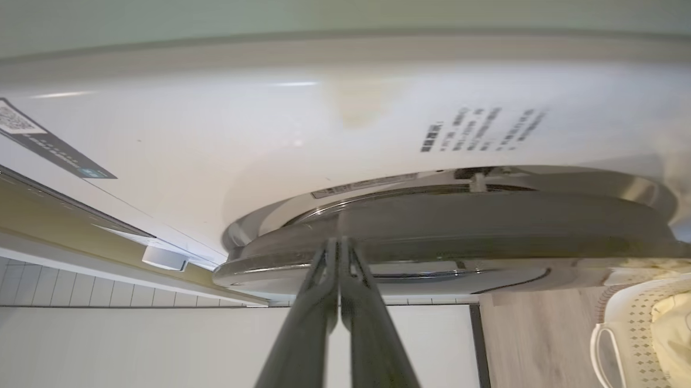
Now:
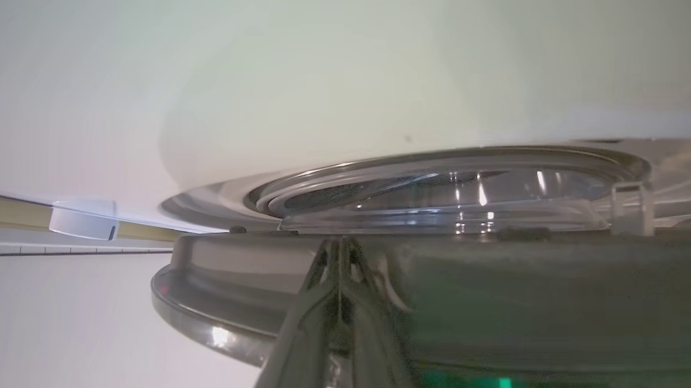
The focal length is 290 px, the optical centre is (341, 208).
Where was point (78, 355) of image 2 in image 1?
out of view
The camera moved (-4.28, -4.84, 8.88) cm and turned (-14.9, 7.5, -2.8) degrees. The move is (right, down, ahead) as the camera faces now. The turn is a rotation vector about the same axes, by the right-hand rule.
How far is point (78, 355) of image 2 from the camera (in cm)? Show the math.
In image 1: out of view, so can't triangulate
Estimated depth ≈ 95.4 cm
